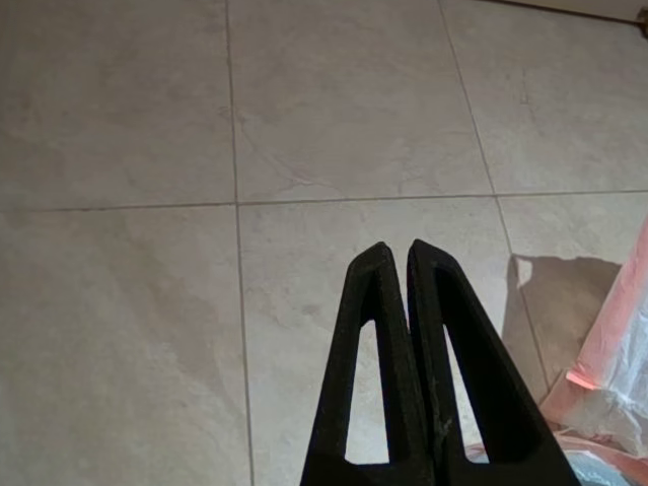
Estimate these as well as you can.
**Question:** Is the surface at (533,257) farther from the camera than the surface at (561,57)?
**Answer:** No

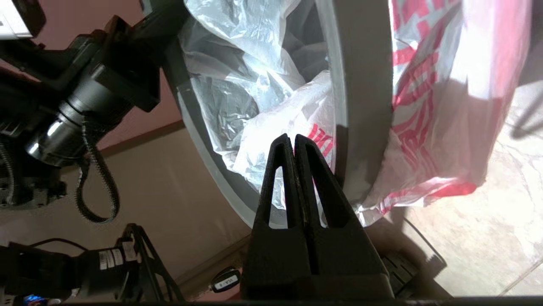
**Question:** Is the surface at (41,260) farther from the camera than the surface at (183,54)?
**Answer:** Yes

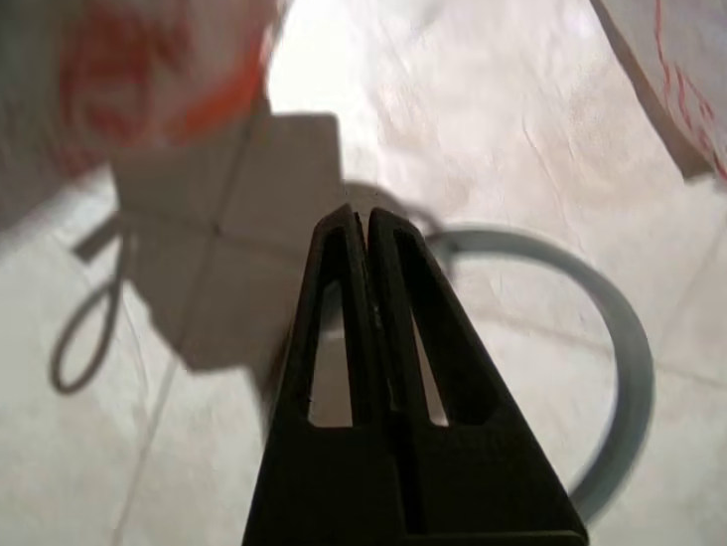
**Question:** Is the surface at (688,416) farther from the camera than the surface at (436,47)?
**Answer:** Yes

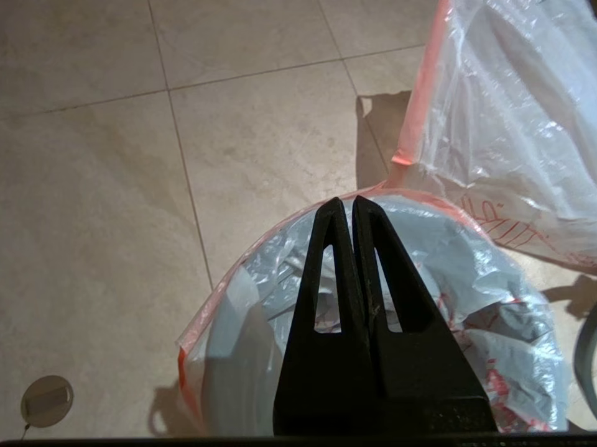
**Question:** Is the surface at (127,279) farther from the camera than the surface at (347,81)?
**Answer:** No

